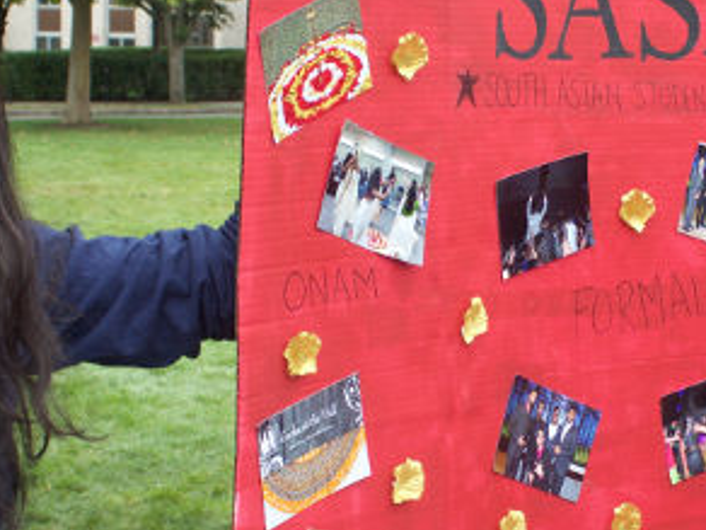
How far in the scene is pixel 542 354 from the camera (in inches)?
101

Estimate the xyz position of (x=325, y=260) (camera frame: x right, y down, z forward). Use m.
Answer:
(-0.04, -0.01, 2.29)

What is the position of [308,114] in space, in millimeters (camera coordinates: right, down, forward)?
(-59, -204, 2247)

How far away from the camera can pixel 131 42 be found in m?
50.4

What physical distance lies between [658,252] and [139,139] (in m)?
18.5

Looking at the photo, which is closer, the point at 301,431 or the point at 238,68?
the point at 301,431

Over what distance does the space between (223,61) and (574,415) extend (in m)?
32.0

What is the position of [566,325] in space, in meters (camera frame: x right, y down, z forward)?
(0.34, 0.10, 2.58)

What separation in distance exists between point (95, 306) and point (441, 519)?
25.0 inches

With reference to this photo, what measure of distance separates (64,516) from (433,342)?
361 cm

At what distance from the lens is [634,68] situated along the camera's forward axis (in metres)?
2.59

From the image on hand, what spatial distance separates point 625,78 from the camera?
258cm

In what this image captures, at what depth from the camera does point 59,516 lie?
5788mm

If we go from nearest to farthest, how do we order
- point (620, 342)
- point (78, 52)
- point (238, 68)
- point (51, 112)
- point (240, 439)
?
point (240, 439) → point (620, 342) → point (78, 52) → point (51, 112) → point (238, 68)

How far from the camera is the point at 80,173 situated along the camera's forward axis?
636 inches

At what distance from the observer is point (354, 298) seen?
234 cm

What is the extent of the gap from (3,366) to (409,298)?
642 millimetres

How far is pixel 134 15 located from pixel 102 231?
3970 cm

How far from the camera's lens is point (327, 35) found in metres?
2.26

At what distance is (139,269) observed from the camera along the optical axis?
7.50 feet

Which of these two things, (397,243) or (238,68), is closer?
(397,243)

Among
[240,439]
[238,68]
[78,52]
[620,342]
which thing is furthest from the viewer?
[238,68]

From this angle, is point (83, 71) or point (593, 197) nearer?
point (593, 197)
